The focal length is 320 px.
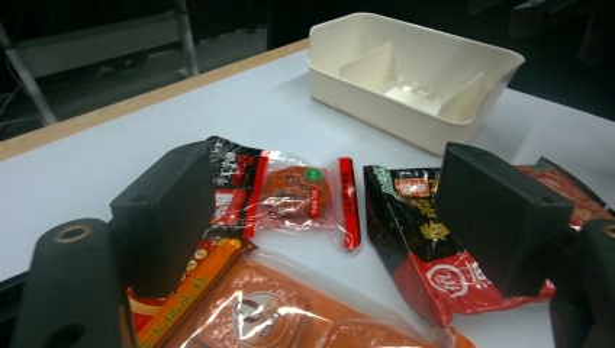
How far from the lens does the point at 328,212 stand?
27.6 cm

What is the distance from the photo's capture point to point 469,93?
0.386 m

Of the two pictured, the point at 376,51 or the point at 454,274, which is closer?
the point at 454,274

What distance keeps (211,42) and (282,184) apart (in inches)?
96.37

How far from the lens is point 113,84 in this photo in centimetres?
182.0

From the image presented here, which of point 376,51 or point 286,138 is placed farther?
point 376,51

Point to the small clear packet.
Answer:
[302, 192]

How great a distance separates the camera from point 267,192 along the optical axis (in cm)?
28.4

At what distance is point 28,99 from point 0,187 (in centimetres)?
179.4

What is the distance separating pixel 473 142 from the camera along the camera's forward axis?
1.275ft

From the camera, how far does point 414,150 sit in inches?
14.69

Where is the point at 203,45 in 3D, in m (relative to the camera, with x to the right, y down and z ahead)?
(-0.772, -0.962, 2.338)

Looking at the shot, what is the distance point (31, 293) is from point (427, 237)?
0.767 feet

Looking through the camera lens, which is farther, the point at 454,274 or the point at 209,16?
the point at 209,16

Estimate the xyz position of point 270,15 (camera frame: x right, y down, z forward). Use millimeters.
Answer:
(-173, -747, 1468)

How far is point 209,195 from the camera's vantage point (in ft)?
0.332

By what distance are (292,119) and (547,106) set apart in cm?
38.5

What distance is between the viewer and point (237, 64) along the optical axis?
0.566m
